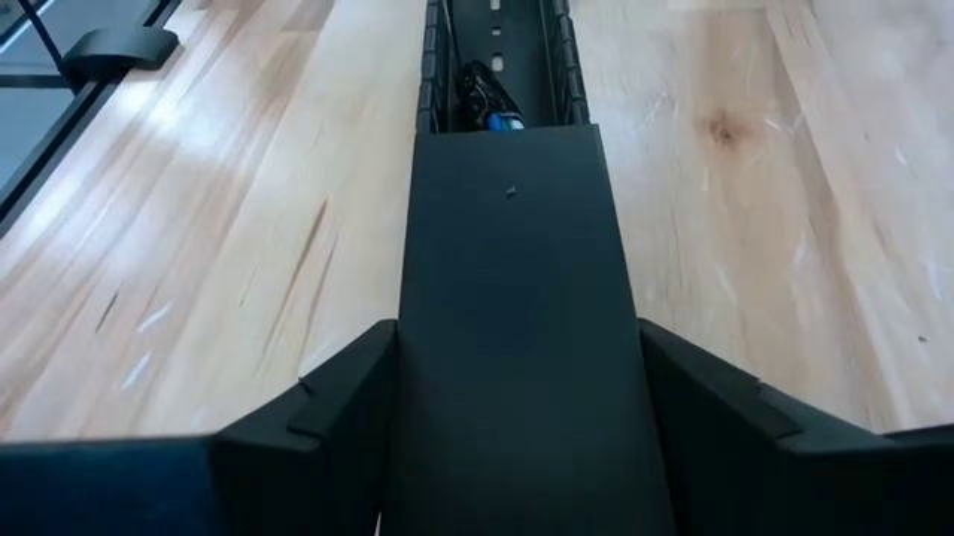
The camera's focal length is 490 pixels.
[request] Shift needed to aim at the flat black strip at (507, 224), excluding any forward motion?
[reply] left 0.2 cm; up 2.5 cm
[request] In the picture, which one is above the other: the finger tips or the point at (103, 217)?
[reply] the point at (103, 217)
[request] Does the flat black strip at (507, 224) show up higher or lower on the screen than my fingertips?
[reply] higher
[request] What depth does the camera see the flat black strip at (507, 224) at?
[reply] 11.5 cm
